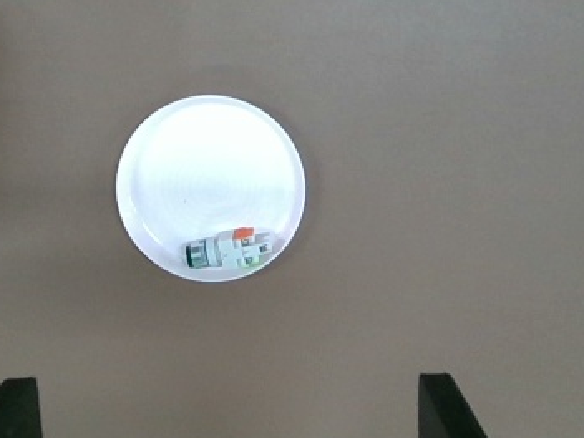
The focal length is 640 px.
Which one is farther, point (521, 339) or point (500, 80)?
point (521, 339)

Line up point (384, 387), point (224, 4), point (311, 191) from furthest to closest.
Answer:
point (384, 387) > point (311, 191) > point (224, 4)

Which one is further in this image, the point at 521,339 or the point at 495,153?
the point at 521,339

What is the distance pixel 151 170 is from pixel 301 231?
0.161m

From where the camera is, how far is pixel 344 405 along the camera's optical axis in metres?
0.691

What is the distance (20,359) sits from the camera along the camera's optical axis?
2.220ft

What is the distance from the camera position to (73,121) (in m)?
0.626

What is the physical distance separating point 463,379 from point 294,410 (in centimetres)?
17.8

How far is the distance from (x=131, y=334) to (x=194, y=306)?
0.238ft

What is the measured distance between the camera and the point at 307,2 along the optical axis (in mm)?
604

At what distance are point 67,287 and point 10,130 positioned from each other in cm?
17.0

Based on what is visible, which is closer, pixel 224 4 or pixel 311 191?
pixel 224 4

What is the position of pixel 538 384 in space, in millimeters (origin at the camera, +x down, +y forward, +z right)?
(169, 688, 254)

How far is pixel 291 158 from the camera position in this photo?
627 millimetres

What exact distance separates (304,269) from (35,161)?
29.2cm

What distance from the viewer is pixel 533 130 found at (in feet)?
2.074

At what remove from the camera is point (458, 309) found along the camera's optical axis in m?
0.670

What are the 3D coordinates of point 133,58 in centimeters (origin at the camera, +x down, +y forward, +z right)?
(-15.7, 61.4, -15.6)

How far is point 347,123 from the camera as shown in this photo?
2.065 ft

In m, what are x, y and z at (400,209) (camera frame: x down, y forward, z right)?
(-0.010, 0.648, 0.108)

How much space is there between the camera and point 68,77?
0.617 m

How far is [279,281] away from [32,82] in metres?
0.317

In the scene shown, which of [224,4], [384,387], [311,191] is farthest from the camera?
[384,387]
